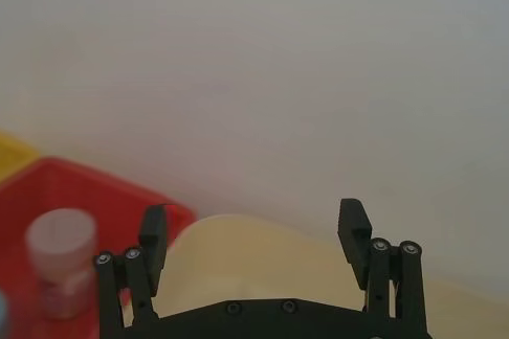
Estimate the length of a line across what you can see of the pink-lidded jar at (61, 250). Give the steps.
Physical span ≈ 8.9 cm
Edges: (61, 208), (61, 318)
Apparent span = 318 − 208 = 110 px
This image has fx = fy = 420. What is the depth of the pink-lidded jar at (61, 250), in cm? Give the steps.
Distance from the camera = focal length × physical span ÷ apparent span = 420 × 8.9 ÷ 110 = 34.0 cm
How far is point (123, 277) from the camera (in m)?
0.14
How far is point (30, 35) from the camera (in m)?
0.47
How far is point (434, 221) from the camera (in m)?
0.39
